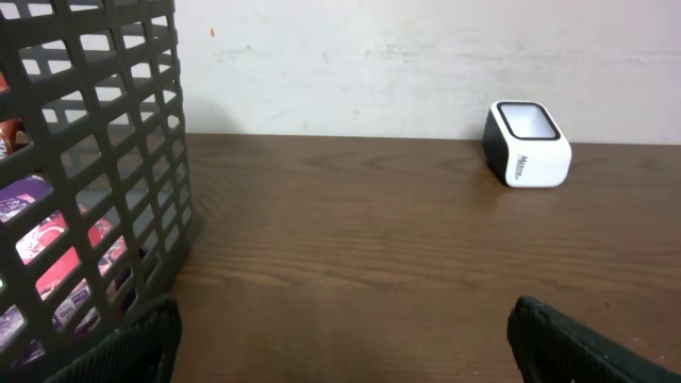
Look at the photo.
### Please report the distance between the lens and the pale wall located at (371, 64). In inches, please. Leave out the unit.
21.1

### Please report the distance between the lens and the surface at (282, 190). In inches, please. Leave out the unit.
18.2

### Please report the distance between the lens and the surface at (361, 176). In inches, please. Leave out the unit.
19.7

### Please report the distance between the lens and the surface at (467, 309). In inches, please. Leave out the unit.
11.9

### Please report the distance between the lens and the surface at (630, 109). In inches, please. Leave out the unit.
22.9

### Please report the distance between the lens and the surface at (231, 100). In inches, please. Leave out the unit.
22.9

